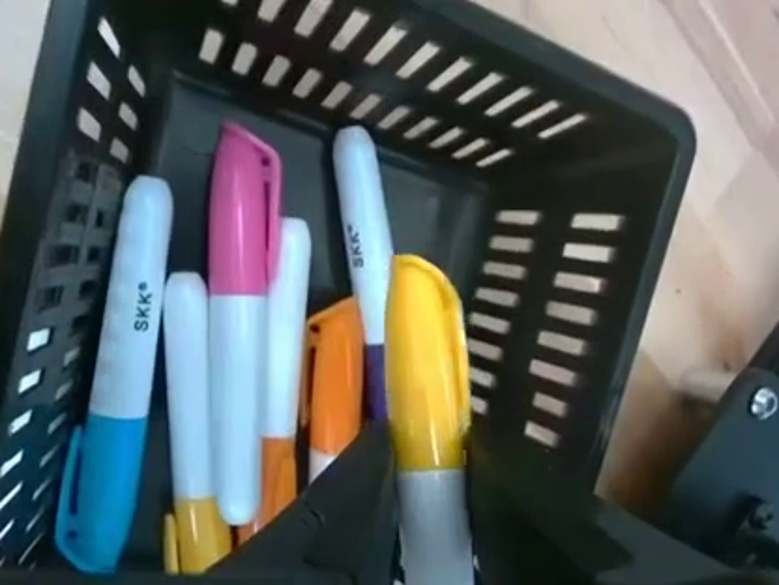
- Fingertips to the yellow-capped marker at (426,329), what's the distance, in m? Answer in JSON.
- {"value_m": 0.022}
